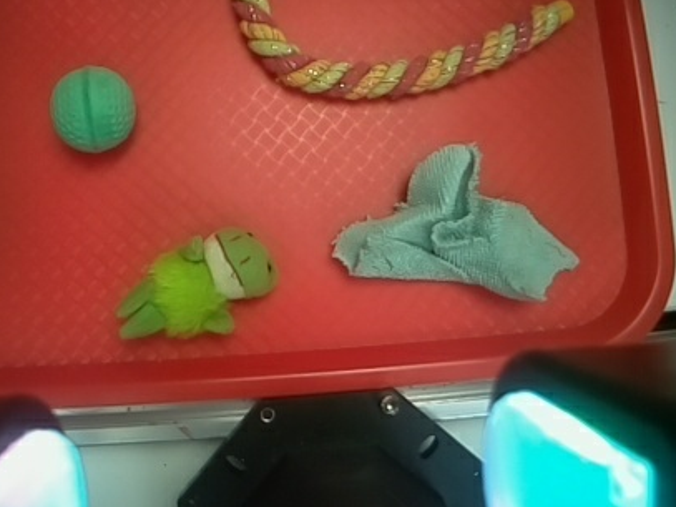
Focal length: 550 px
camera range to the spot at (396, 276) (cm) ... 27.7
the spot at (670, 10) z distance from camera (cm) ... 31.1
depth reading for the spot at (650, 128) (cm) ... 29.2
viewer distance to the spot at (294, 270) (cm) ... 27.7
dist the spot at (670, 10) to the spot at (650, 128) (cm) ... 8.2
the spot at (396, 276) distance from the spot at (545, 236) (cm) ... 7.8
